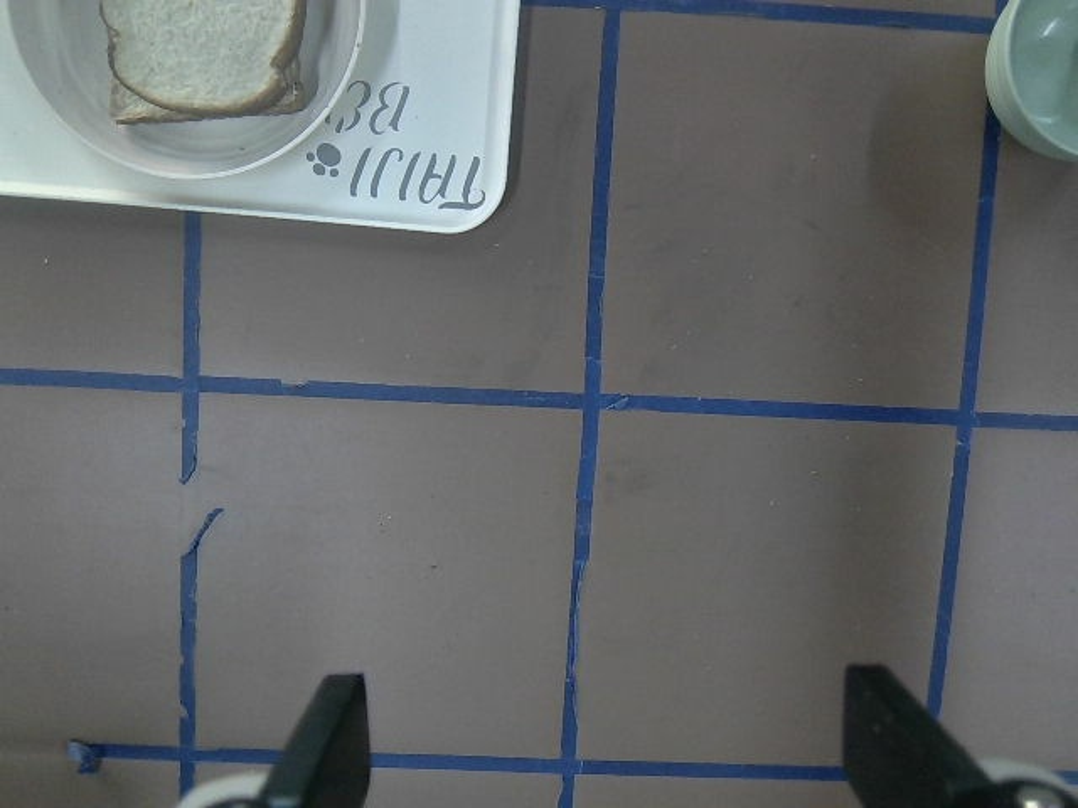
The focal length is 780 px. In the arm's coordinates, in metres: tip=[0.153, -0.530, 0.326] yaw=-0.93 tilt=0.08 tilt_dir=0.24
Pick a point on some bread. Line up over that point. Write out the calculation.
Bread: pixel (204, 41)
Spot straight below the gripper: (547, 478)
Error right in the image: about -0.180 m
Error up in the image: about 0.247 m
Image right, in the arm's axes = (cos(yaw), sin(yaw)) = (cos(-0.93), sin(-0.93)) = (0.598, -0.802)
Image up, in the arm's axes = (-sin(yaw), cos(yaw)) = (0.802, 0.598)
Move = error right * image right + error up * image up = -0.180 * (0.598, -0.802) + 0.247 * (0.802, 0.598) = (0.090, 0.292) m
New position = tip + move = (0.153, -0.530) + (0.090, 0.292) = (0.243, -0.238) m
Length of the move = sqrt(0.090^2 + 0.292^2) = 0.306 m
Lined up to begin with (within 0.02 m)? 0.306 >= 0.02, so no
